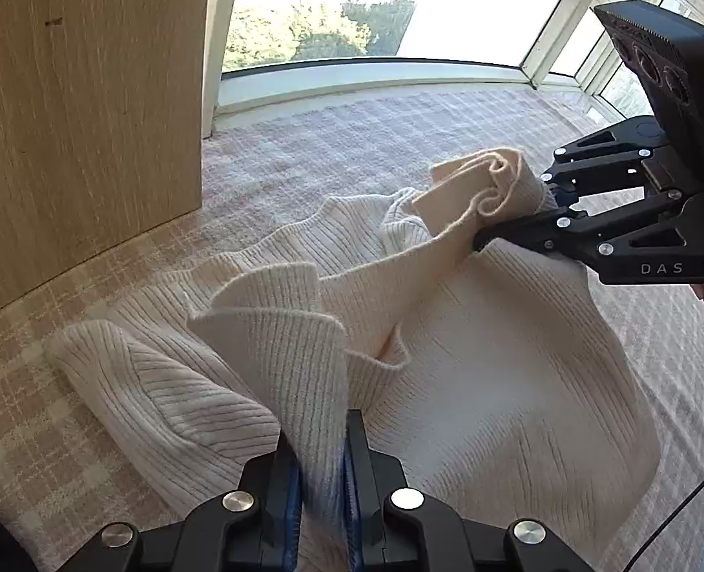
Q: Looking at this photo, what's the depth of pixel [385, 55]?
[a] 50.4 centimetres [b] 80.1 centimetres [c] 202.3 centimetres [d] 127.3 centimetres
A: a
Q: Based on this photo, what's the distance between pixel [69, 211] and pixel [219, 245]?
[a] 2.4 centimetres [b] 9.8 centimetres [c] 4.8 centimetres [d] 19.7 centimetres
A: b
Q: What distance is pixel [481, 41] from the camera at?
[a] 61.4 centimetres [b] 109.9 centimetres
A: a
